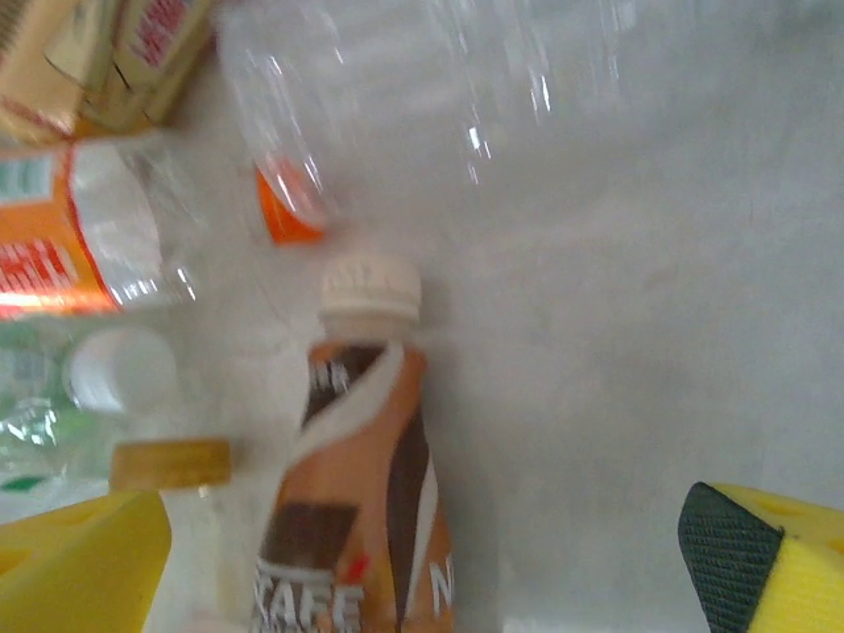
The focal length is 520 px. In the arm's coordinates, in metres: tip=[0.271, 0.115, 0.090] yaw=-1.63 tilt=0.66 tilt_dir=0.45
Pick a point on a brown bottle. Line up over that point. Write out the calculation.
Brown bottle: at (356, 501)
Spot straight below the gripper: (511, 451)
Offset right in the picture ≈ -0.032 m
Offset up in the picture ≈ -0.008 m
Picture right, in the arm's axes = (cos(yaw), sin(yaw)) = (cos(-1.63), sin(-1.63)) = (-0.059, -0.998)
Picture up, in the arm's axes = (-sin(yaw), cos(yaw)) = (0.998, -0.059)
Move = offset right * picture right + offset up * picture up = -0.032 * (-0.059, -0.998) + (-0.008) * (0.998, -0.059) = (-0.006, 0.032) m
Goal = tip + move = (0.271, 0.115) + (-0.006, 0.032) = (0.265, 0.147) m
Length of the move = sqrt((-0.006)^2 + 0.032^2) = 0.033 m
Lined up before moving (within 0.02 m)? 0.033 >= 0.02, so no
